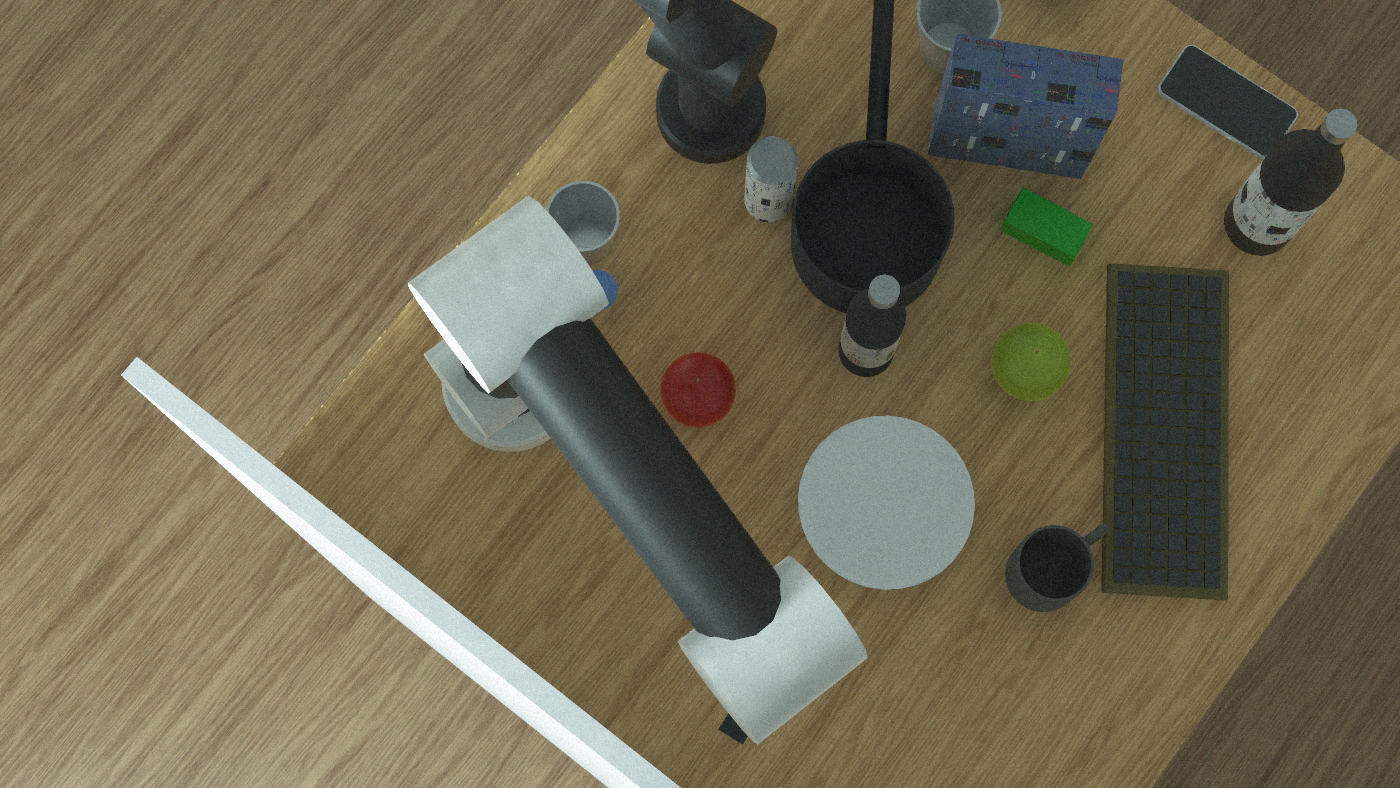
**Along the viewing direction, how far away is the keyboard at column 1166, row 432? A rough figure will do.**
Approximately 2.2 m

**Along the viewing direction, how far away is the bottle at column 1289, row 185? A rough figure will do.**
Approximately 2.1 m

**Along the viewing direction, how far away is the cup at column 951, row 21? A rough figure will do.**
Approximately 2.3 m

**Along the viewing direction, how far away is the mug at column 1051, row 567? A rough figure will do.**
Approximately 2.2 m

